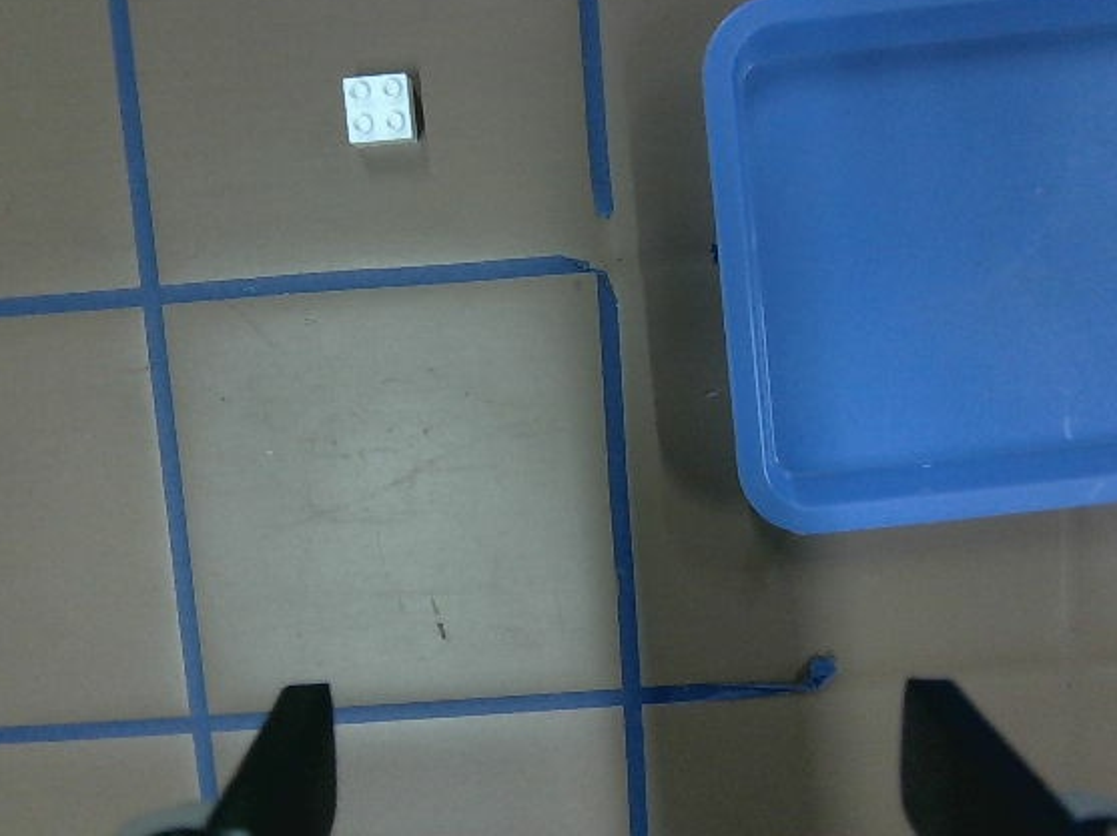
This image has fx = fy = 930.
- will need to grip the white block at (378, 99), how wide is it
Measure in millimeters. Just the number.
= 35
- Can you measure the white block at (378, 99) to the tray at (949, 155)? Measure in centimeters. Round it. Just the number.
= 29
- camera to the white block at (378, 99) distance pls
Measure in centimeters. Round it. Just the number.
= 47
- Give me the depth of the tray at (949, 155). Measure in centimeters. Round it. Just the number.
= 48
